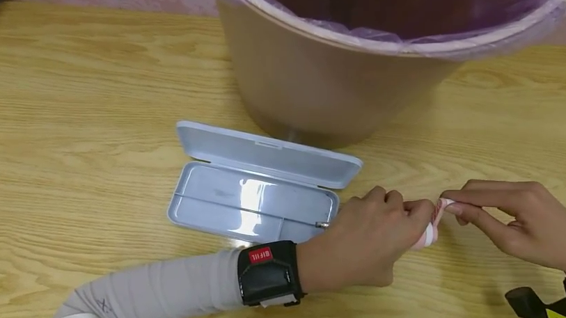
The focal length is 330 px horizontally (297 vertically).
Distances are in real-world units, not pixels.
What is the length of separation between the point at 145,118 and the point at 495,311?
1.689ft

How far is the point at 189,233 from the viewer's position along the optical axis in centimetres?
41.0

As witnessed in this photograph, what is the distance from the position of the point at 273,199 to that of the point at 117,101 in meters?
0.262

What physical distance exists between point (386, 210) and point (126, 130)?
0.346 meters

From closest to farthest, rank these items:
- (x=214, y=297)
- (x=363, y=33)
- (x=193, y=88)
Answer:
(x=363, y=33)
(x=214, y=297)
(x=193, y=88)

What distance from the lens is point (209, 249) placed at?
1.333ft

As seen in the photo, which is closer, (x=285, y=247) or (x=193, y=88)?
(x=285, y=247)

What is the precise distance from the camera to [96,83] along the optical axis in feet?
1.498

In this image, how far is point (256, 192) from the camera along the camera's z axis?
42.2 cm

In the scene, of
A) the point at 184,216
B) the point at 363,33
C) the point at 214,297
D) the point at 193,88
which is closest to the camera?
the point at 363,33

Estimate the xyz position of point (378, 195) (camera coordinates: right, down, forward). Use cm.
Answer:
(10.3, 4.3, 36.5)

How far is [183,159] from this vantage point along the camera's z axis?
43.9cm

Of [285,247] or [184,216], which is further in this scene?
[184,216]

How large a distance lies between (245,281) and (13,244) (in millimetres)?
301

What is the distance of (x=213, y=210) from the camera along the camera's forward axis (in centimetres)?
41.6

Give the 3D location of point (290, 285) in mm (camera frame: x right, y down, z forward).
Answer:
(7, 121, 292)

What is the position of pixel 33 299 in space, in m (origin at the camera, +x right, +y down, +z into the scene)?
(-0.283, 0.177, 0.381)

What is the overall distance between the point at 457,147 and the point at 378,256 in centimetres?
25.1

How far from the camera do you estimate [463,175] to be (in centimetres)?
45.7

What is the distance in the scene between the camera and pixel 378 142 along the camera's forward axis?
46.5 cm

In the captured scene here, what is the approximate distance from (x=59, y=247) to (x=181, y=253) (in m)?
0.145

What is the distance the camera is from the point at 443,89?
488 millimetres
